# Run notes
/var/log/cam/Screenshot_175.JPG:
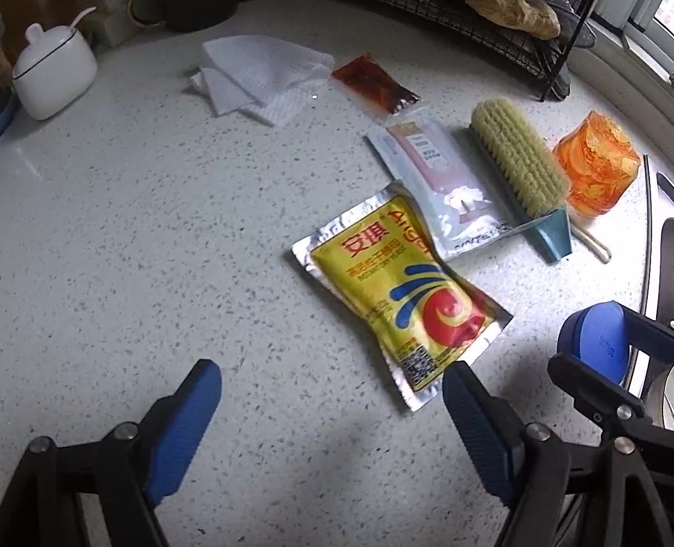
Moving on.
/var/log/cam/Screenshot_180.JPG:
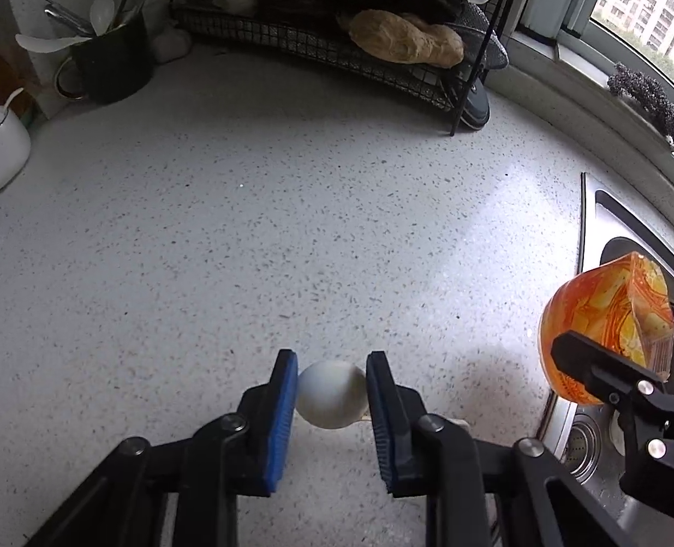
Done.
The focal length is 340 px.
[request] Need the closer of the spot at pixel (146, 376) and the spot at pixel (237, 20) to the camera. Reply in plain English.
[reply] In the comparison between the spot at pixel (146, 376) and the spot at pixel (237, 20), the closer to the camera is the spot at pixel (146, 376).
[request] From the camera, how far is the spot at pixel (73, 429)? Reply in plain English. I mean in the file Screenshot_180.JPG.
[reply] Relative to the camera, the spot at pixel (73, 429) sits at a depth of 0.136 metres.
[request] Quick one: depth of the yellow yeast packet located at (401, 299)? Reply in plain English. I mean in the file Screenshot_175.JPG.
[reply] Measured from the camera, the yellow yeast packet located at (401, 299) is 0.156 metres away.
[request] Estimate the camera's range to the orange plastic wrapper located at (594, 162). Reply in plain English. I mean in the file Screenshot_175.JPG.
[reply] The photo places the orange plastic wrapper located at (594, 162) at a depth of 0.158 metres.
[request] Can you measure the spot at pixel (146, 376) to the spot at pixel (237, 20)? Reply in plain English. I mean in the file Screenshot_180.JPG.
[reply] The 3D distance between the spot at pixel (146, 376) and the spot at pixel (237, 20) comes to 0.362 metres.
